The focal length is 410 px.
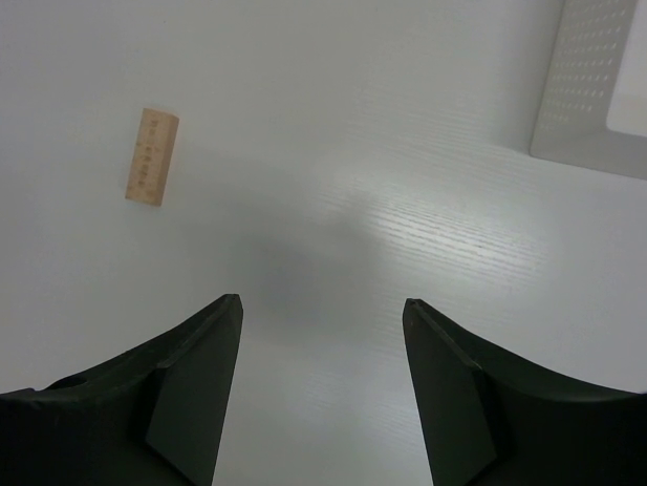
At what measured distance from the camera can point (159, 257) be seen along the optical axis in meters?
0.343

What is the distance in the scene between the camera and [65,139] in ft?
1.128

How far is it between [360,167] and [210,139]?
12.3cm

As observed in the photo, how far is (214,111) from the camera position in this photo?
0.333m

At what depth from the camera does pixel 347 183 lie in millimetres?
328

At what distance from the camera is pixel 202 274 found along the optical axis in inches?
13.43

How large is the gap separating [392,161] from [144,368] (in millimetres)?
273

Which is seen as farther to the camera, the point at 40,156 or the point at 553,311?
the point at 40,156

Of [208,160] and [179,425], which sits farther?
[208,160]

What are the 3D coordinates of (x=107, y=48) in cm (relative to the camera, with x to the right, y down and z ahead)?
(-17.7, -15.9, 33.7)

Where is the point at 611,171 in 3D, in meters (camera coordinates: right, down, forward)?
(0.217, -0.054, 0.306)

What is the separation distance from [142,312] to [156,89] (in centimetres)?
18.4

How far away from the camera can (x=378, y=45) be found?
320mm

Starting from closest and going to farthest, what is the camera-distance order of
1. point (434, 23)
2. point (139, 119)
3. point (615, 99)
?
point (615, 99), point (434, 23), point (139, 119)

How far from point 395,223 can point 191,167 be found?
0.562 feet

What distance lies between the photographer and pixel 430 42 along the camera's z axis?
31.7 centimetres

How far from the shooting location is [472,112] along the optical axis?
0.317 metres

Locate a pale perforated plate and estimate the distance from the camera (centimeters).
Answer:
(602, 85), 22.7 centimeters
